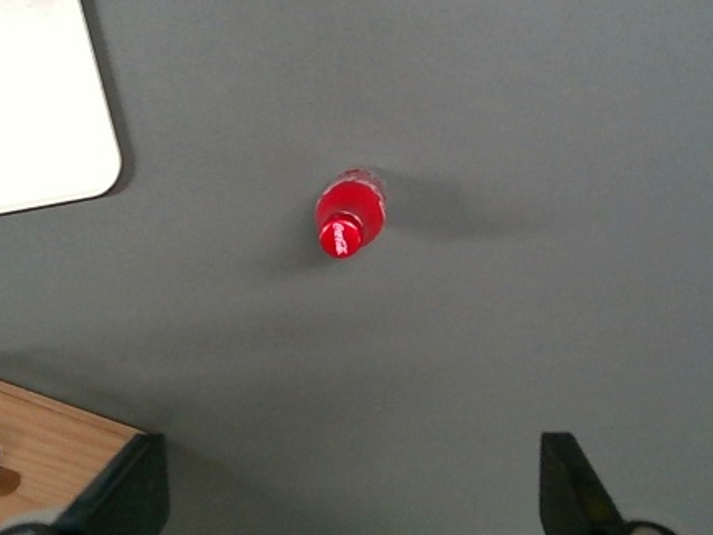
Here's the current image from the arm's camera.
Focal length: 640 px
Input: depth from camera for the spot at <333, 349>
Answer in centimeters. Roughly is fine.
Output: Roughly 63 cm.
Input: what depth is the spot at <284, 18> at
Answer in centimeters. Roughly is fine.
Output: That's 55 cm.
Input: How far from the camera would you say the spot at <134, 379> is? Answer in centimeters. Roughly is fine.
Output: I'd estimate 65 cm.
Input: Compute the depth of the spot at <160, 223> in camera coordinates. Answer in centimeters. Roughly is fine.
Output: Its depth is about 61 cm.
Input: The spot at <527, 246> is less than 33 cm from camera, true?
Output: no
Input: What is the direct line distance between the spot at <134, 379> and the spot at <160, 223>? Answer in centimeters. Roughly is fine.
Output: I'd say 16 cm.
